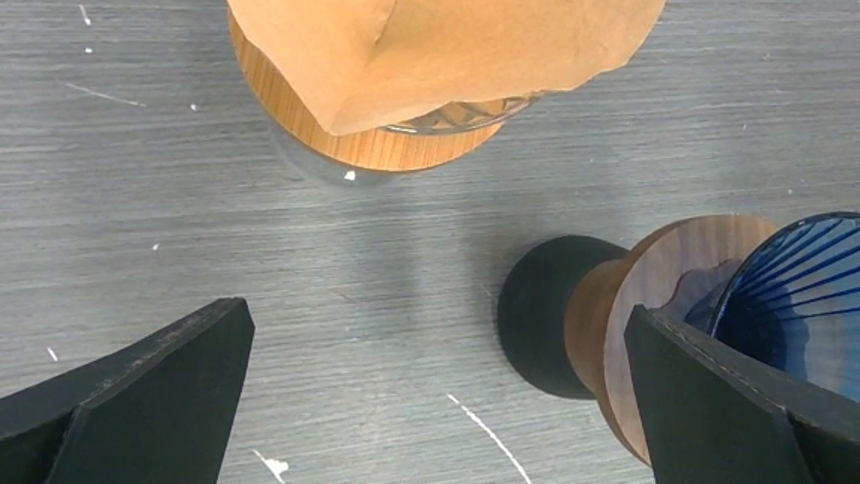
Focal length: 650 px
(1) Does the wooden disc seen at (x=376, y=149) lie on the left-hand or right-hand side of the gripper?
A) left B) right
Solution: A
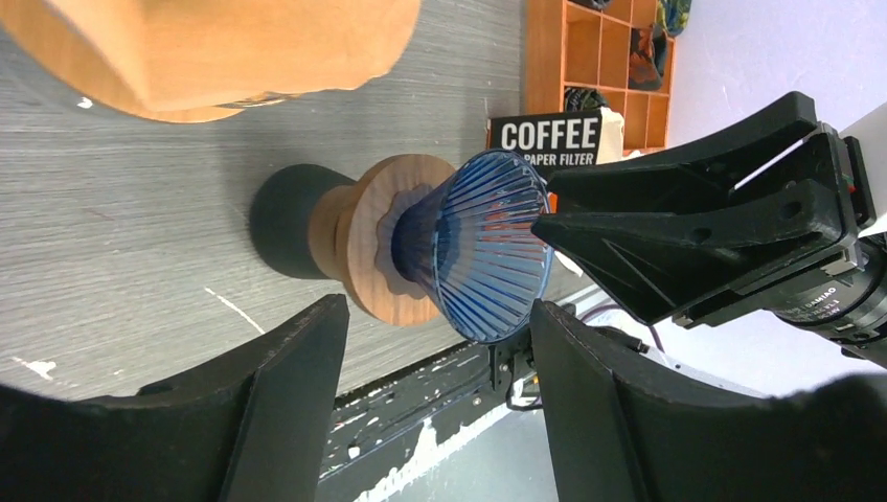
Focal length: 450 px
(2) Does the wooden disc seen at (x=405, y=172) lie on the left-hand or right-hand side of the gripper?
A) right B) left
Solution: B
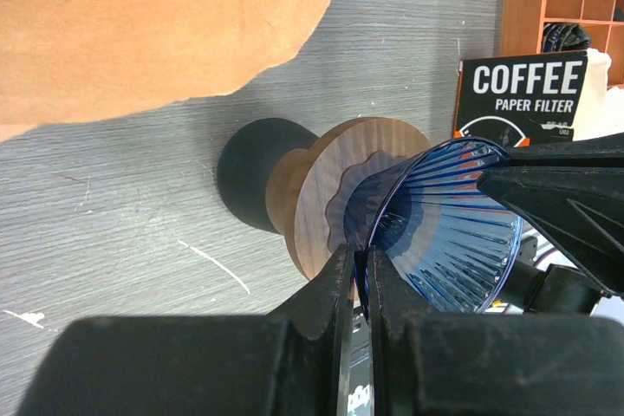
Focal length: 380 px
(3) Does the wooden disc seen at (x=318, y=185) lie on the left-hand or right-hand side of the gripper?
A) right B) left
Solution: B
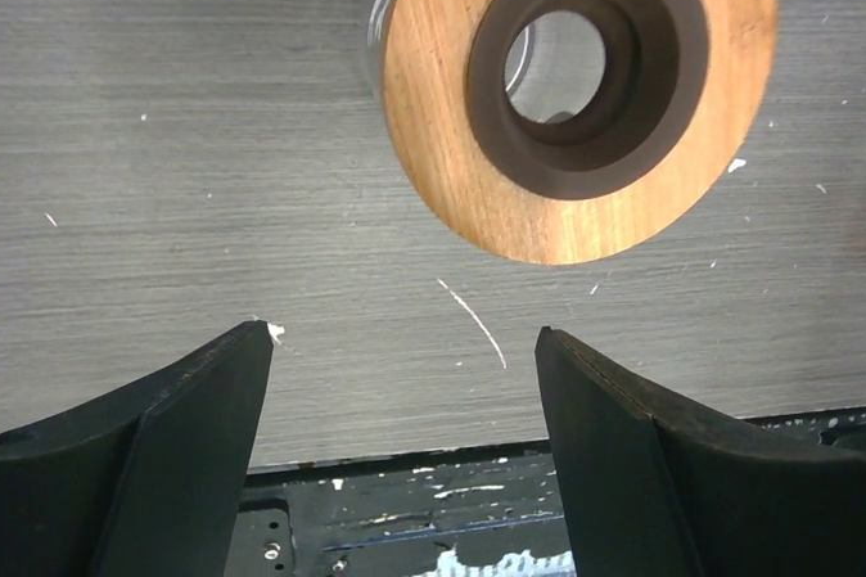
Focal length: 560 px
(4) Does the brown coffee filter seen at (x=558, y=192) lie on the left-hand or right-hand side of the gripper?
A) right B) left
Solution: A
